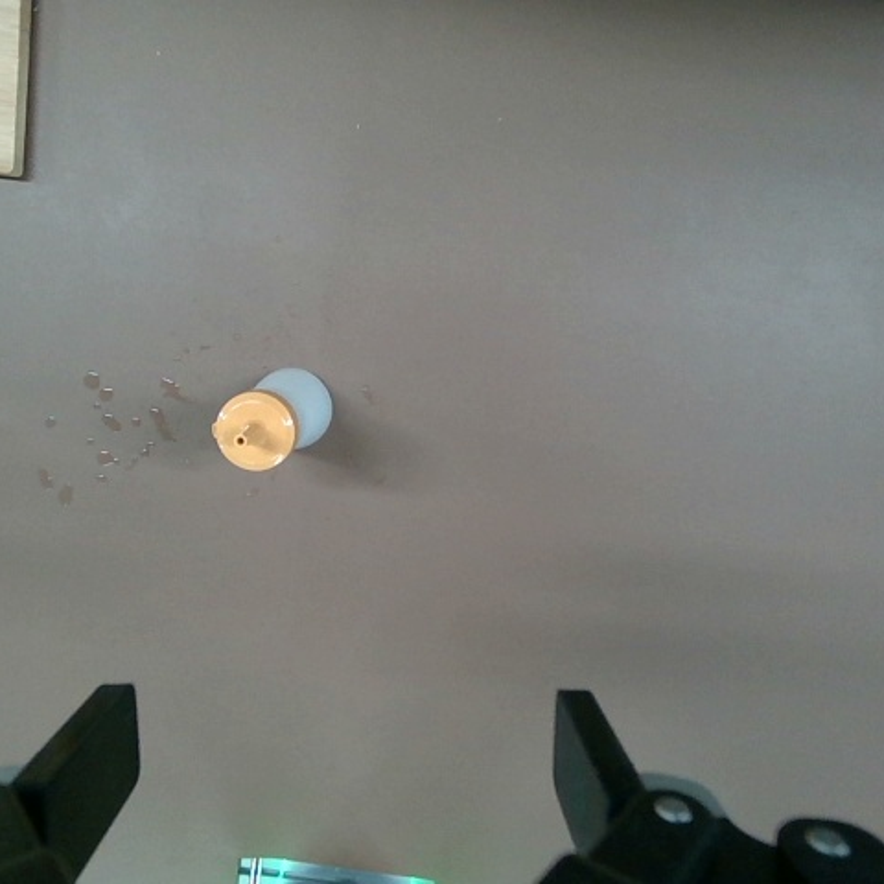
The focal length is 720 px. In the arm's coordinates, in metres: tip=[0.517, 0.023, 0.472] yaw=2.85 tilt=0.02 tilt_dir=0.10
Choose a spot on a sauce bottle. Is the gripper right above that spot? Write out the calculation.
Sauce bottle: pixel (267, 420)
Where the gripper would land: (390, 447)
Gap right in the picture ≈ -0.077 m
Gap up in the picture ≈ 0.040 m
Picture right, in the arm's axes = (cos(yaw), sin(yaw)) = (cos(2.85), sin(2.85)) = (-0.958, 0.287)
Picture up, in the arm's axes = (-sin(yaw), cos(yaw)) = (-0.287, -0.958)
Move = gap right × picture right + gap up × picture up = -0.077 × (-0.958, 0.287) + 0.040 × (-0.287, -0.958) = (0.062, -0.060) m
Target = tip + move = (0.517, 0.023) + (0.062, -0.060) = (0.579, -0.037) m
Distance to move = √(0.062² + (-0.060)²) = 0.086 m
Lined up (within 0.02 m)? 0.086 ≥ 0.02, so no
